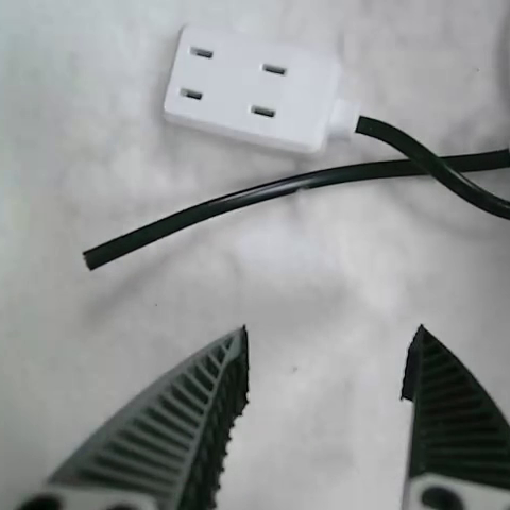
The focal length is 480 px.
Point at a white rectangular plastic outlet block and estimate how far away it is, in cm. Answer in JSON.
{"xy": [239, 87], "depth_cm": 13.4}
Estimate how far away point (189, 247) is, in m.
0.158
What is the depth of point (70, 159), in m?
0.165
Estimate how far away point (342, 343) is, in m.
0.150
